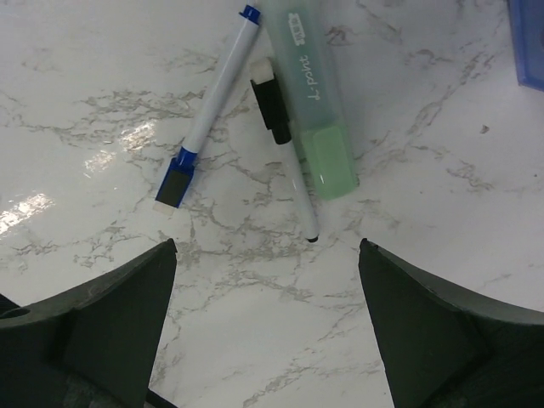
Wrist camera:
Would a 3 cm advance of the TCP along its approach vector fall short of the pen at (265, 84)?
yes
